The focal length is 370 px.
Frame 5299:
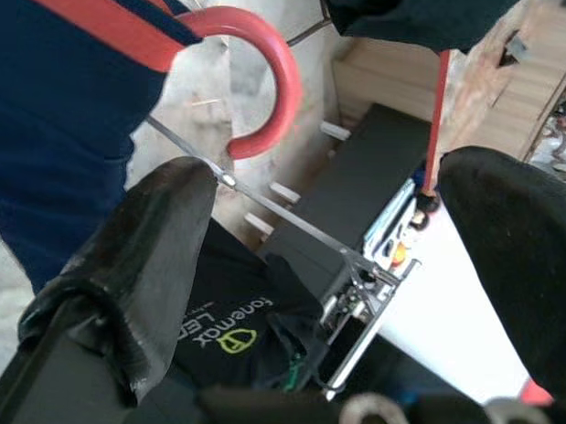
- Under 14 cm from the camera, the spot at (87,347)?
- Yep
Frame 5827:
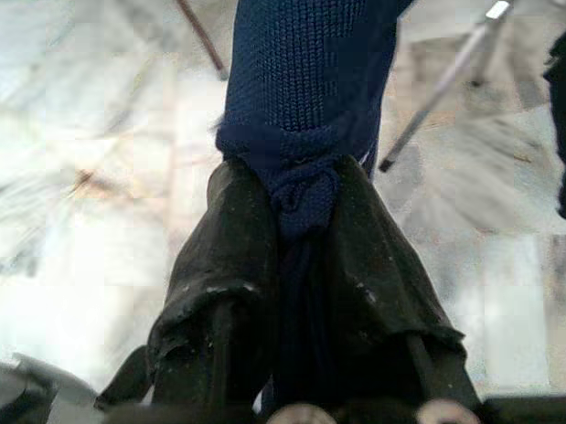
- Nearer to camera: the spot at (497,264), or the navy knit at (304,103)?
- The navy knit at (304,103)
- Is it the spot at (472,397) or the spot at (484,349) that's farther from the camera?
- The spot at (484,349)
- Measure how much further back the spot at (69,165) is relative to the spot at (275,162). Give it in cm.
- 84.6 cm
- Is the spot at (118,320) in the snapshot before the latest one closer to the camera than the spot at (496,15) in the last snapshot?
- Yep
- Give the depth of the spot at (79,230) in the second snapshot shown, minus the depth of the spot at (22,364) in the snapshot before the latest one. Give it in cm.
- 79.2 cm
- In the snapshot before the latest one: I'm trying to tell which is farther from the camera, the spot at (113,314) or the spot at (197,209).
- The spot at (197,209)
